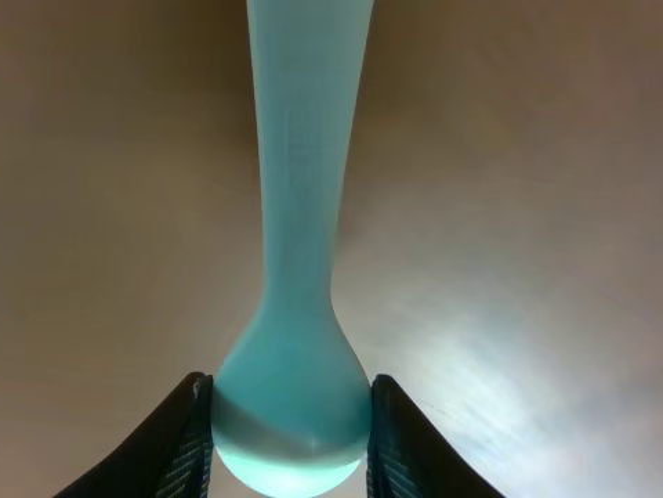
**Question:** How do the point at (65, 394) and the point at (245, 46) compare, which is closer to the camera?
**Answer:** the point at (245, 46)

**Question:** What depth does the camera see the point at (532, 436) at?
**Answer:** 0.171 m

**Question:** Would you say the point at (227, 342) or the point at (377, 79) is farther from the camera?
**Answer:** the point at (227, 342)

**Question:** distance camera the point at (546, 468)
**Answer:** 0.175 m

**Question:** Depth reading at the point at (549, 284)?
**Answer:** 0.154 m

